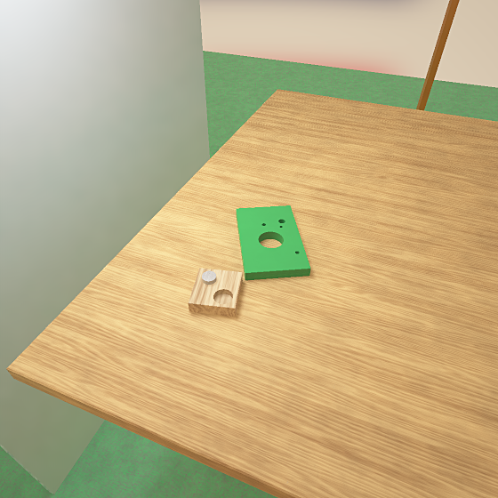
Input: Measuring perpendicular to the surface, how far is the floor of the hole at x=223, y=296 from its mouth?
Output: 0.012 metres
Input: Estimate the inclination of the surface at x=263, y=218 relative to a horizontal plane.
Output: 0°
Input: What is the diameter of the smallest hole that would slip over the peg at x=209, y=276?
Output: 0.024 metres
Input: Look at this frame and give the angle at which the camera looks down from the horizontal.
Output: 42°
